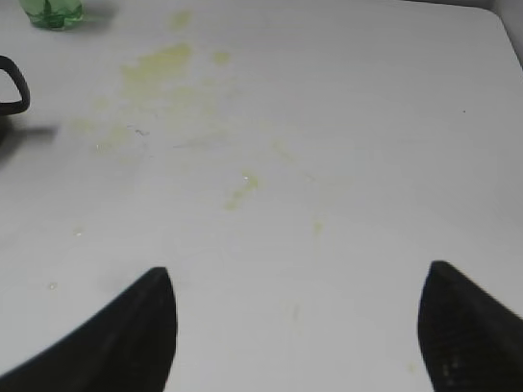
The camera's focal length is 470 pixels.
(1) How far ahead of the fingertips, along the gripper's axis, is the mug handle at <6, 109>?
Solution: 29.7 centimeters.
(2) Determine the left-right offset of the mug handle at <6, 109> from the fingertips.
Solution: Left: 23.8 centimeters.
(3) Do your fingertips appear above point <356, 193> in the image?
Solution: No.
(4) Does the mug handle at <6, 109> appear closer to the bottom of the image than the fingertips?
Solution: No.
